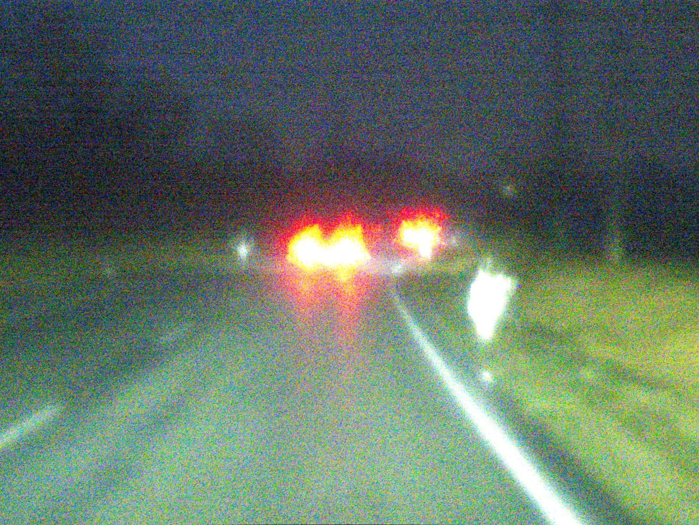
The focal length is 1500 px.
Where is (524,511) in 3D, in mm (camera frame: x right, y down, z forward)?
(994, 1404, 8537)

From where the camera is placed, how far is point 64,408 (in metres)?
13.0

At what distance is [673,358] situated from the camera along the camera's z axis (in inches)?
724

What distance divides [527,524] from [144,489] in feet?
7.64

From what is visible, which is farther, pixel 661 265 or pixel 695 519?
pixel 661 265

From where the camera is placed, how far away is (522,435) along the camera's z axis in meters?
11.3

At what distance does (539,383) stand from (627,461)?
17.0ft

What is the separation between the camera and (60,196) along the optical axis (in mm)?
56282

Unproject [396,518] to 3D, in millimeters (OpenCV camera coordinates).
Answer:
(252, 1365, 8051)

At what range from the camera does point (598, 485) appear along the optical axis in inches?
371

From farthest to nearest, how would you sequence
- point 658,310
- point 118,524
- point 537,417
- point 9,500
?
1. point 658,310
2. point 537,417
3. point 9,500
4. point 118,524

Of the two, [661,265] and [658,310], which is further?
[661,265]

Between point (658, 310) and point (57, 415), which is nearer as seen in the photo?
point (57, 415)

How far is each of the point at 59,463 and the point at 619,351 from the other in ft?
39.7

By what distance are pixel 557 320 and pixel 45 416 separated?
53.8 feet

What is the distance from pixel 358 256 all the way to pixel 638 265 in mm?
16667

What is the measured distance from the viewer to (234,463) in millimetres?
10158

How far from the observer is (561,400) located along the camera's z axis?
13.3m

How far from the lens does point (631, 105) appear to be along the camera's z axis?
3324cm

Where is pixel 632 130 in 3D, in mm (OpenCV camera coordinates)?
(6298, -2906, 33392)

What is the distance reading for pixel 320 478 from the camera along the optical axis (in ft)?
31.5

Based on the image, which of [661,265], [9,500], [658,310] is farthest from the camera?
[661,265]

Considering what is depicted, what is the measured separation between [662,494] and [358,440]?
317 cm
